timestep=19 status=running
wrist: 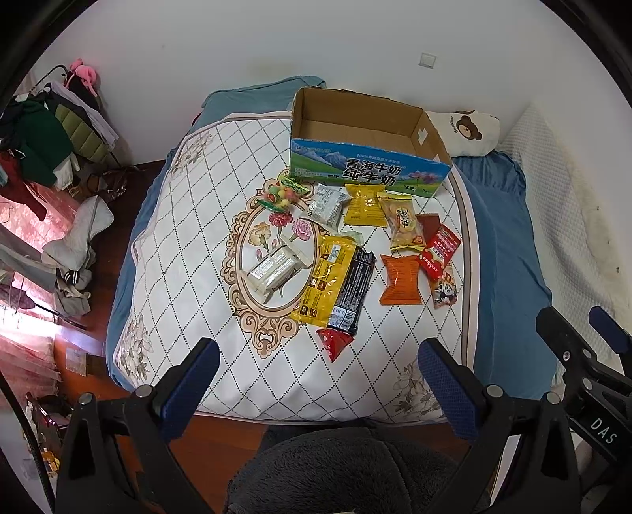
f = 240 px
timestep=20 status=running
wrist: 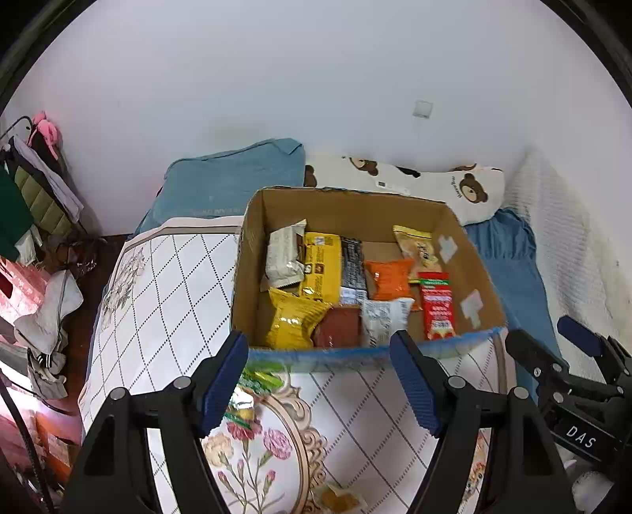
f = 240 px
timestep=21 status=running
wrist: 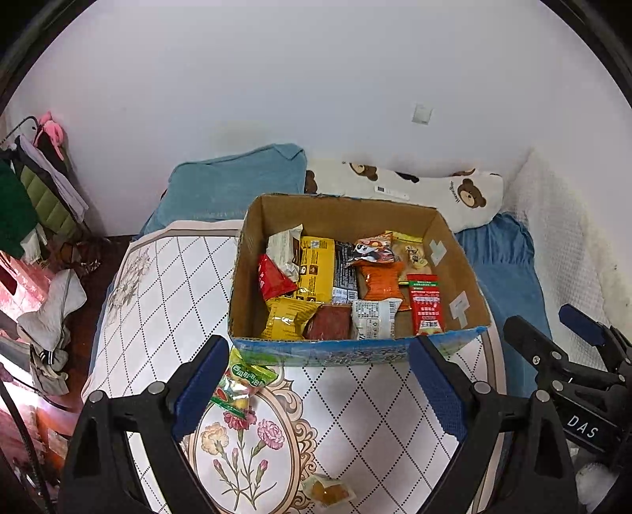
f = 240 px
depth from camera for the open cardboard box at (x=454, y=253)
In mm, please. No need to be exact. Roughly 359 mm
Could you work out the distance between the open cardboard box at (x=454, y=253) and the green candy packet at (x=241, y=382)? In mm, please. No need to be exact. Roughly 385 mm
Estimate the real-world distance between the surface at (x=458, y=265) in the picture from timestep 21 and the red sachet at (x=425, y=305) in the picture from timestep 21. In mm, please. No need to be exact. Roughly 86 mm
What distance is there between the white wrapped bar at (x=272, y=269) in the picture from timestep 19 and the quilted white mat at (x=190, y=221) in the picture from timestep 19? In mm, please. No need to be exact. Roughly 207 mm
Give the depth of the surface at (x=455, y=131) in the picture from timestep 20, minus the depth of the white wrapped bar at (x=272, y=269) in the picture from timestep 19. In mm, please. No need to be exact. 471 mm
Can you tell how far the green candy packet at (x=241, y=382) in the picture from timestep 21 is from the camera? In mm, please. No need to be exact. Roughly 299 mm
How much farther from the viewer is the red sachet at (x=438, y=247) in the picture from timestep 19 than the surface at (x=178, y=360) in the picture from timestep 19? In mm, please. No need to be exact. Roughly 89 mm
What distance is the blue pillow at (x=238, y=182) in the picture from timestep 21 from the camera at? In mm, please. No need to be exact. Roughly 988 mm
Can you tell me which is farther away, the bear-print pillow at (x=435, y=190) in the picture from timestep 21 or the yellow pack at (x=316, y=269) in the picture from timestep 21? The bear-print pillow
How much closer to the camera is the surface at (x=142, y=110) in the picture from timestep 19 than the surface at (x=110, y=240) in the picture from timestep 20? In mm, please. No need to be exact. 374 mm
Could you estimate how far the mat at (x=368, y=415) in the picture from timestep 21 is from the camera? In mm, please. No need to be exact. Roughly 282 mm
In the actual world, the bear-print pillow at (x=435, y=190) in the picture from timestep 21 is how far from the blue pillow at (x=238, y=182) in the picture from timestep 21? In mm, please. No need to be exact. Roughly 885 mm
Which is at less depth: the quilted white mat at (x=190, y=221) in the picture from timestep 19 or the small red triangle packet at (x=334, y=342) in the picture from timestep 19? The small red triangle packet
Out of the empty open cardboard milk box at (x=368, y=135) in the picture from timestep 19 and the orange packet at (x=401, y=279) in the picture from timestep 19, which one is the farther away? The empty open cardboard milk box
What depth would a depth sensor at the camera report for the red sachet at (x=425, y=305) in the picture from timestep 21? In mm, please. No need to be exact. Roughly 357 mm
